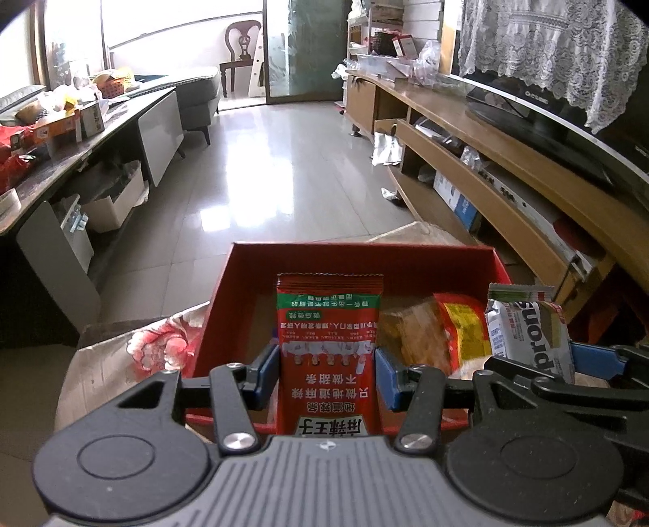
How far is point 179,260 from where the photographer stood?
79.3cm

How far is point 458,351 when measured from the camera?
231 millimetres

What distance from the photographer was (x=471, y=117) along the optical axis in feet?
1.98

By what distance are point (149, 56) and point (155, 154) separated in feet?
9.04

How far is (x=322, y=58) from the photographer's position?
2.09 metres

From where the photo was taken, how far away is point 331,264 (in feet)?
1.00

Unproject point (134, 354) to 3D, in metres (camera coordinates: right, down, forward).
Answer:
(-0.206, 0.078, 0.271)

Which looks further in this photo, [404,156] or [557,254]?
[404,156]

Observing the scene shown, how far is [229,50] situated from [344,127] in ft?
7.15

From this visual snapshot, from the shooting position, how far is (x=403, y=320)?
267 mm

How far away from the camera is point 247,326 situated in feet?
0.99

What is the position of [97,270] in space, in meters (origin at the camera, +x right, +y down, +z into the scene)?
(-0.544, -0.026, 0.567)

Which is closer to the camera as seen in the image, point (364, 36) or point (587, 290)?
point (587, 290)

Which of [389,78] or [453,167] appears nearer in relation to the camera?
[453,167]

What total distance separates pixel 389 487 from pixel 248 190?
114.8 cm

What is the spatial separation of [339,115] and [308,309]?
2.12 meters

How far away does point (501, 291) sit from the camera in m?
0.16

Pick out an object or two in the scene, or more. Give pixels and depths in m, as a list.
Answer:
- red spicy-strip pouch [329, 324]: 0.151 m
- red box [308, 260]: 0.303 m
